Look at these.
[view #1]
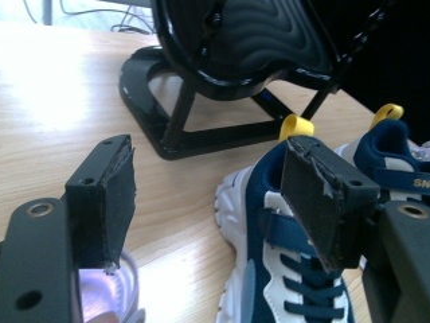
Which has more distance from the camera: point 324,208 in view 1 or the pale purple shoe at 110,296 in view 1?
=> The pale purple shoe at 110,296 in view 1 sits farther back.
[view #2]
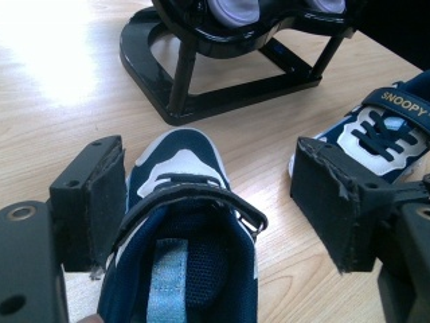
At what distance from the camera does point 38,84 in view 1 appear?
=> 32.5 cm, roughly.
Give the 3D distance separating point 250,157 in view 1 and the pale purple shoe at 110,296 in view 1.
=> Approximately 23.7 cm.
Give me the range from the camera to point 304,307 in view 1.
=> Looks like 17.9 cm.
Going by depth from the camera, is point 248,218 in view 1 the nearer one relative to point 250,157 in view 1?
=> yes
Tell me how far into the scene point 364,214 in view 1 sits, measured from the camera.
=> Somewhere near 7.8 cm.
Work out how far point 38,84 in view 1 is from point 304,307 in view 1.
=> The distance is about 34.9 cm.
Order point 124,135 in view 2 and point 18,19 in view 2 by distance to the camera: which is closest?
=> Point 124,135 in view 2 is in front.
